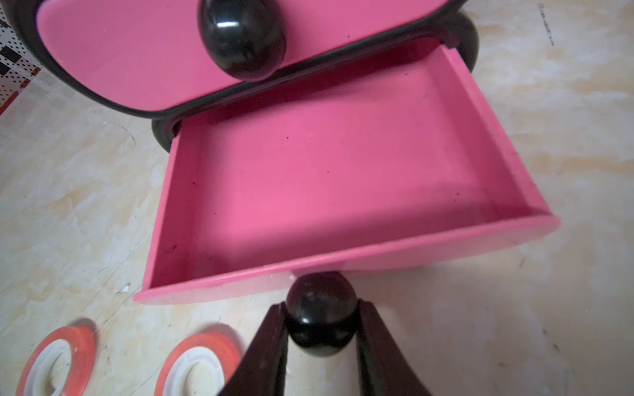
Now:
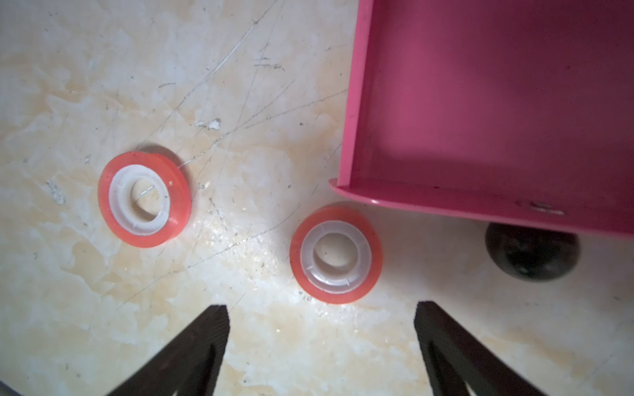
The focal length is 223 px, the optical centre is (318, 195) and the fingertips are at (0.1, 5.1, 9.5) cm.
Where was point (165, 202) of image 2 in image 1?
[66, 371]
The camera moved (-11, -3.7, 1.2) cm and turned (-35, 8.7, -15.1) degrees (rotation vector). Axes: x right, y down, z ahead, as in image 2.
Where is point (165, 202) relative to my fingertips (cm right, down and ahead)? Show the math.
In image 1: (66, 371)
Lens distortion: small
Without the rotation = (66, 371) rotated by (35, -8.7, 15.1) degrees = (11, 153)
Parallax in x = 11 - 165 = -154 px
Pixels from centre = 11 - 318 = -307 px
Depth = (focal length × move right - pixels from centre × move ahead) / parallax = (223 × (-11) - (-307) × 1.2) / (-154) = (-2453 - (-368.4)) / (-154) = -2084.6 / (-154) = 13.5 cm
Right of the camera = (x - centre x) × depth / focal length = (165 - 318) × 13.5 / 223 = -9.3 cm
Down from the camera = (y - centre y) × depth / focal length = (202 - 195) × 13.5 / 223 = 0.4 cm
Offset = (right, down, depth) - fingertips = (-9.3, 0.4, 13.5) - (0.1, 5.1, 9.5) = (-9.4, -4.7, 4.0) cm
Would closing now pinch that exact spot? no
